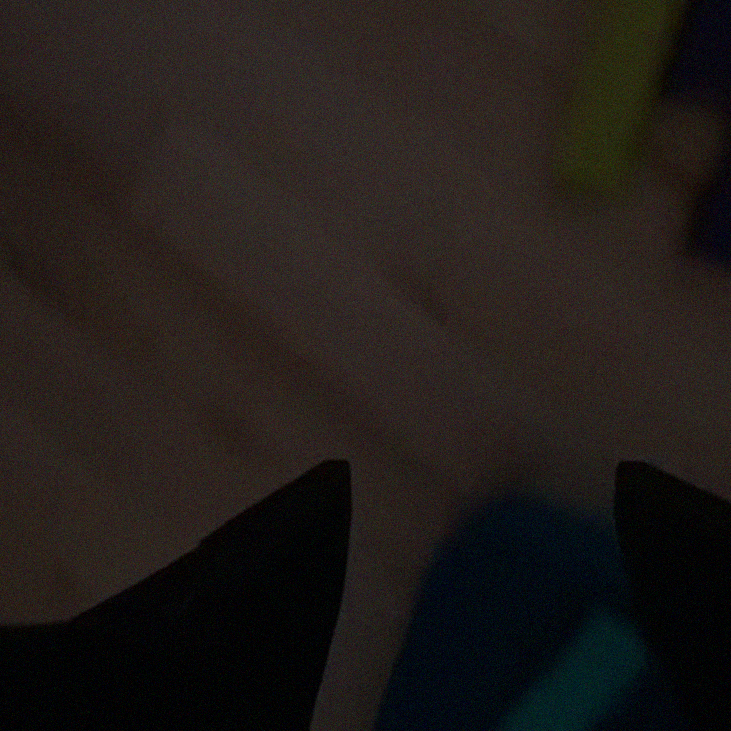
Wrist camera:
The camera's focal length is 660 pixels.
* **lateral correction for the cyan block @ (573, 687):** right
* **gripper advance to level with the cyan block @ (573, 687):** 83 millimeters
